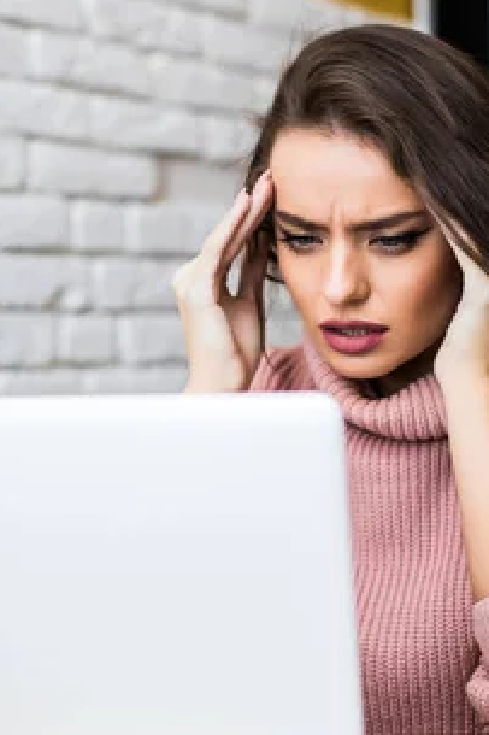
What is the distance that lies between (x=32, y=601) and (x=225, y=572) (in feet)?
0.39

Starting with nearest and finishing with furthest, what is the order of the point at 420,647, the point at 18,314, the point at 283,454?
the point at 283,454 → the point at 420,647 → the point at 18,314

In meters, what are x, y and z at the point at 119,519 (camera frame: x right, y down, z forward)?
(-0.07, 0.08, 1.08)

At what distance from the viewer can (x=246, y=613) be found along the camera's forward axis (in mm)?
1063

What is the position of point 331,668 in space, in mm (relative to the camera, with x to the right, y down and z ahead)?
(47, 162, 1053)

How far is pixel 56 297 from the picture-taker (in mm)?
2700

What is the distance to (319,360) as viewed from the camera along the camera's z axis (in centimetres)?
191

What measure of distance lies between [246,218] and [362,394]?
24cm

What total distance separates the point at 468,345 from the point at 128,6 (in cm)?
129

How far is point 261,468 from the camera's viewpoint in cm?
105

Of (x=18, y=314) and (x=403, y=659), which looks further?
(x=18, y=314)

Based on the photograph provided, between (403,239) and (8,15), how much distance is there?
3.31 feet

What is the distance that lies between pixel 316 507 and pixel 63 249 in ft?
5.65

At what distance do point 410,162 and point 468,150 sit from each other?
6cm

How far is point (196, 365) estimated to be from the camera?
82.0 inches

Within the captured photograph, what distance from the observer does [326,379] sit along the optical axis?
1.90 m

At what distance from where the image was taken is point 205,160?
3031mm

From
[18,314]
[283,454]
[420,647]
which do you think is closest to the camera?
[283,454]

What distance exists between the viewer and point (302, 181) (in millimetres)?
1797

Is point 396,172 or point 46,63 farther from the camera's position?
point 46,63

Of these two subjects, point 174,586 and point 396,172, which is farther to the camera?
point 396,172

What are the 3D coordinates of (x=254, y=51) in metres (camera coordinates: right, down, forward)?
(0.02, -0.51, 3.13)

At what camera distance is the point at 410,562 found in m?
1.79
